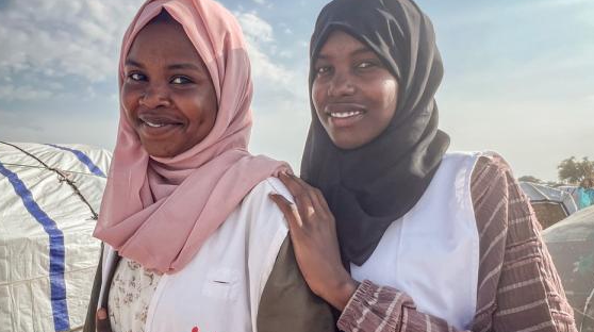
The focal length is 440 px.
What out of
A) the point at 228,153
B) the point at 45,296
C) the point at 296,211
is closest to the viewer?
the point at 296,211

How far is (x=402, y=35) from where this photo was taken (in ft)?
4.62

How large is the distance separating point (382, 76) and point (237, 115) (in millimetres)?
453

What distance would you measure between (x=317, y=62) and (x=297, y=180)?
0.47 meters

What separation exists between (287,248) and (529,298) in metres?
0.58

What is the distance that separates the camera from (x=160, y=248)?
108 cm

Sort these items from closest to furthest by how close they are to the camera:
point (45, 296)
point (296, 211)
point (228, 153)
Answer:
point (296, 211) < point (228, 153) < point (45, 296)

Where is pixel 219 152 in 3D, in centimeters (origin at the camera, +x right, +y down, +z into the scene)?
(-22, -4, 126)

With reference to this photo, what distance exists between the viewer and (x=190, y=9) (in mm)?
1264

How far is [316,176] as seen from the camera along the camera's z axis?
1.48m

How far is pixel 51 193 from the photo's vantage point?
4.10m

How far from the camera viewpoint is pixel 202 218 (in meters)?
1.07

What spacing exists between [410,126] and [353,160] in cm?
20

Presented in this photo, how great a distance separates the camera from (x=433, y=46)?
1535 mm

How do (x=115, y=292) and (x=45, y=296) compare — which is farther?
(x=45, y=296)

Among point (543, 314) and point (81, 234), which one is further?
point (81, 234)

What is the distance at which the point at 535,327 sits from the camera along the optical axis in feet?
3.36

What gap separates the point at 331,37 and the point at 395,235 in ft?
2.11

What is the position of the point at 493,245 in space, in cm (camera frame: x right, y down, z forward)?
(49, 20, 110)

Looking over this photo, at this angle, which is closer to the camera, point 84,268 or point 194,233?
point 194,233

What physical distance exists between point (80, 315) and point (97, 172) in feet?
5.66

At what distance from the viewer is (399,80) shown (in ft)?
4.46

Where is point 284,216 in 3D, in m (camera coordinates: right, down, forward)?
(-0.03, 0.12, 1.02)
